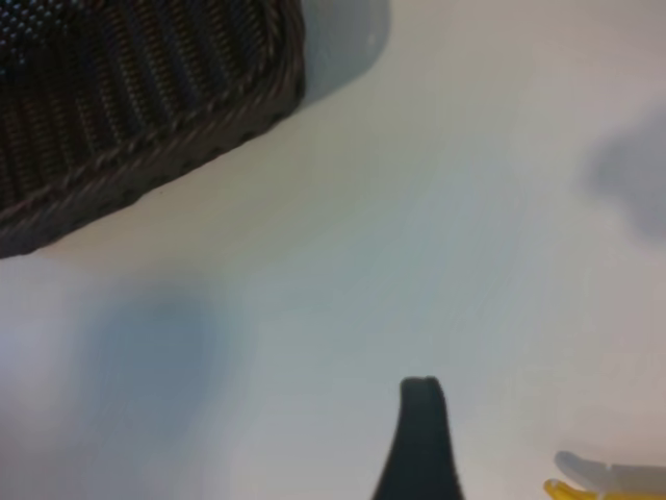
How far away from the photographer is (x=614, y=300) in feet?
0.943

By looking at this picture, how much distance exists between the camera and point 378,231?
335 millimetres

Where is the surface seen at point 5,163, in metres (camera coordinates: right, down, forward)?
(-0.245, -0.056, 0.400)

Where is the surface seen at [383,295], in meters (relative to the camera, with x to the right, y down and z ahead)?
(0.029, 0.035, 0.325)

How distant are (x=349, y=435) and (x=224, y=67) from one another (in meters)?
0.251

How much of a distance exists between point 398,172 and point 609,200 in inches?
4.77

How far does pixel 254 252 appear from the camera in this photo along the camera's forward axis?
0.357 metres

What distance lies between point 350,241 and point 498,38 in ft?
0.521

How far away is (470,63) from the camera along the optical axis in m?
0.341

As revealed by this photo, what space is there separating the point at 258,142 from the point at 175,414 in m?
0.189

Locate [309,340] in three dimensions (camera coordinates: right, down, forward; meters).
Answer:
(-0.017, 0.063, 0.333)

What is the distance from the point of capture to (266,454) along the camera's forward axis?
32.5 cm

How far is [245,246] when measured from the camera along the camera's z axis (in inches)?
14.15

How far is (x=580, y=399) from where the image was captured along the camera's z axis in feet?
0.927

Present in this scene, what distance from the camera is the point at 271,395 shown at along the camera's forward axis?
1.089 feet

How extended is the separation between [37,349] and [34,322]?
0.067ft

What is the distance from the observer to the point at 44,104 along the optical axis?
0.405m

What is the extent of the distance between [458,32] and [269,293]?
0.685 ft
